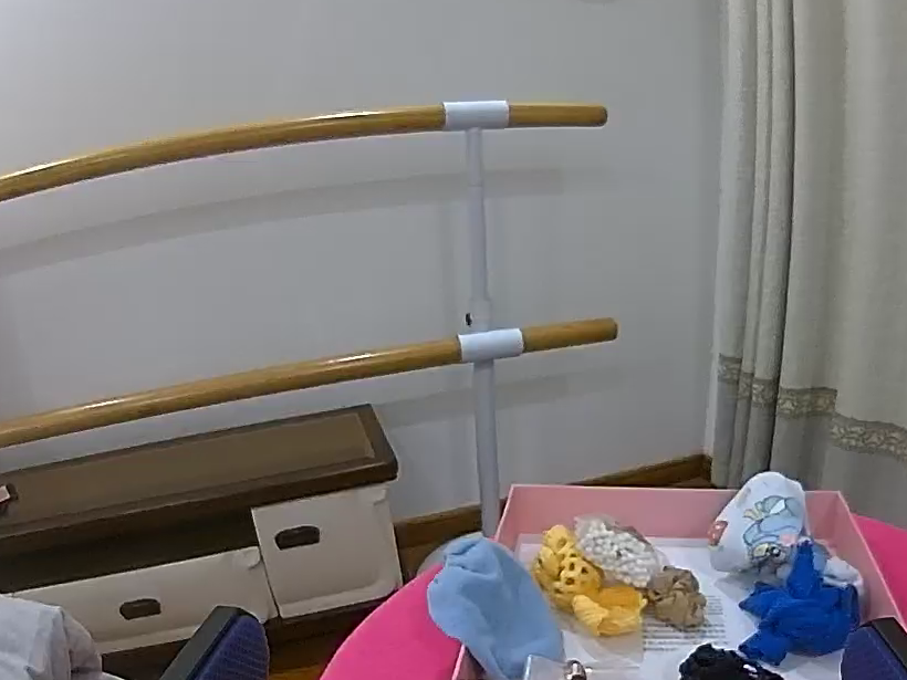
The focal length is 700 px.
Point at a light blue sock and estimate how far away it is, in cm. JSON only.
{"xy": [489, 607], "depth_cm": 49.0}
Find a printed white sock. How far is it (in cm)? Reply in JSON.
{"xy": [760, 524], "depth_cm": 55.3}
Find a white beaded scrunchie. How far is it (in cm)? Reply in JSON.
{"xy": [622, 546], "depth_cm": 54.3}
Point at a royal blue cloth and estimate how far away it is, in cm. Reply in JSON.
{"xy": [804, 610], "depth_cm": 48.3}
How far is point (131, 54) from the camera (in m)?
1.26
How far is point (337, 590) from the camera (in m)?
1.58
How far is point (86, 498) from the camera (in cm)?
135.0
